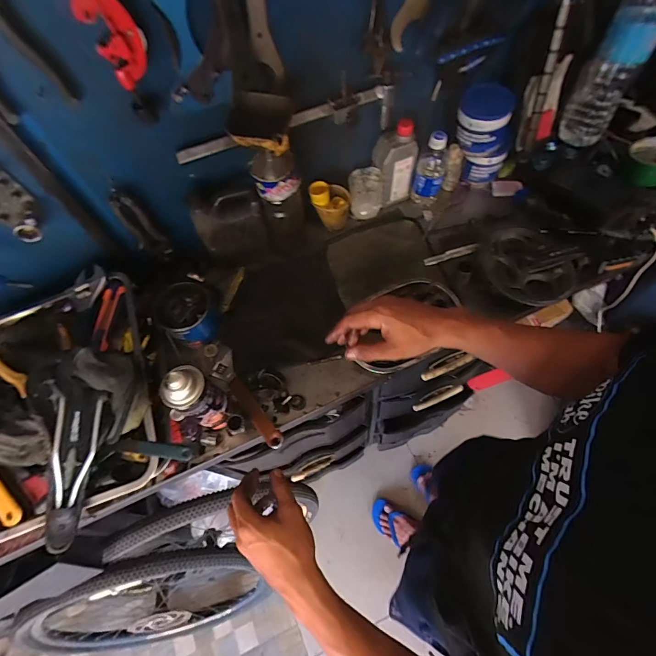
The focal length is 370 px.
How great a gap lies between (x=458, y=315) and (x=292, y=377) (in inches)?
13.04

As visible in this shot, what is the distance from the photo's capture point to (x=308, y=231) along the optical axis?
0.797 meters

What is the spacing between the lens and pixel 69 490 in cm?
51.5

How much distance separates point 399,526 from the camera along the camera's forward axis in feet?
4.159

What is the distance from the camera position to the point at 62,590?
75.7cm

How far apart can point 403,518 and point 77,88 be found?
1.387 metres

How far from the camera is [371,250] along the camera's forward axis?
771mm

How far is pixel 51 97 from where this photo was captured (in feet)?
1.568

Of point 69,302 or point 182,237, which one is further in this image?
point 182,237

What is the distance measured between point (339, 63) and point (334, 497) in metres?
1.286

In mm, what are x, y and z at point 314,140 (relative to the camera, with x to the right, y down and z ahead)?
(-25, -345, 677)

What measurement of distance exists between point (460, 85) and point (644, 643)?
0.840m

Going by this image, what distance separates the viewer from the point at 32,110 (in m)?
0.486

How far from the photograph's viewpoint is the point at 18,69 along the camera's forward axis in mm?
446

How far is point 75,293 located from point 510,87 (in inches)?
37.88

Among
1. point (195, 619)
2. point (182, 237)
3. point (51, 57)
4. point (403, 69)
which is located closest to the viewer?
point (51, 57)

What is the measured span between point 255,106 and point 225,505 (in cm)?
81.5

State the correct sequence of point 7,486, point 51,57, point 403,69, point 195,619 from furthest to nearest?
point 195,619 → point 403,69 → point 7,486 → point 51,57

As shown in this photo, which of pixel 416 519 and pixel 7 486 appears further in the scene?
pixel 416 519

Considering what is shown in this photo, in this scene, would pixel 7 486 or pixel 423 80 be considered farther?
pixel 423 80

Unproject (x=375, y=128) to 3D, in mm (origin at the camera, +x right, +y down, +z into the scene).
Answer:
(91, -386, 713)

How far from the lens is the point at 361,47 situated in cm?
60.3

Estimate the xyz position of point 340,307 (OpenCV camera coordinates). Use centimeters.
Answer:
(2.5, -4.1, 73.5)
